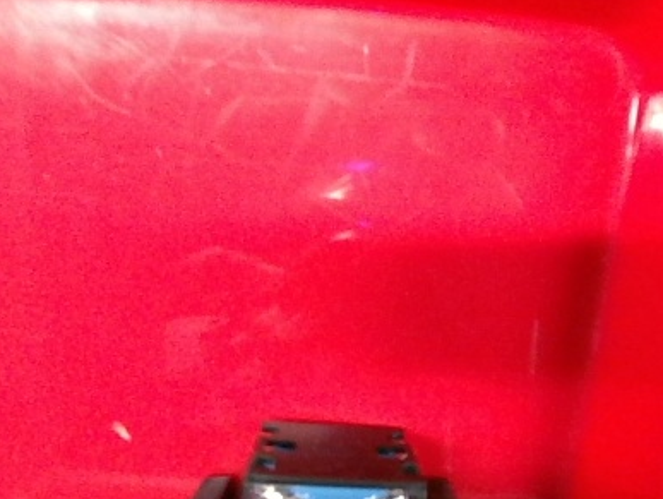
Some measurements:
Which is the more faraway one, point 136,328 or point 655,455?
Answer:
point 136,328
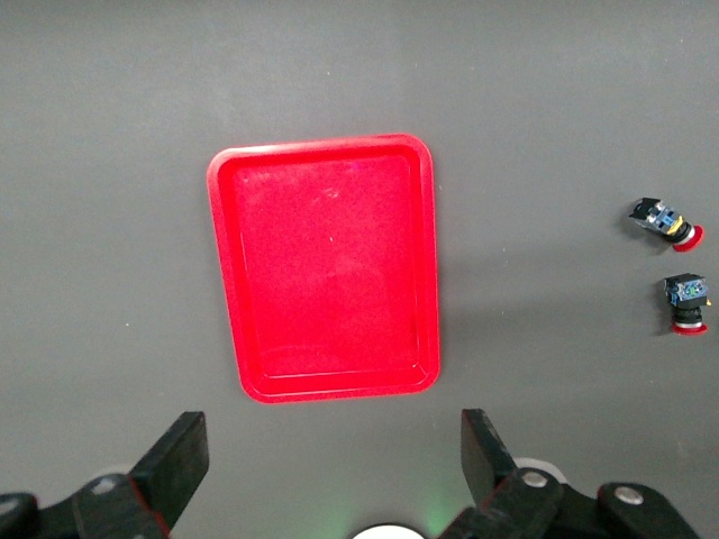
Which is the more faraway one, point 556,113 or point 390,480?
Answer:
point 390,480
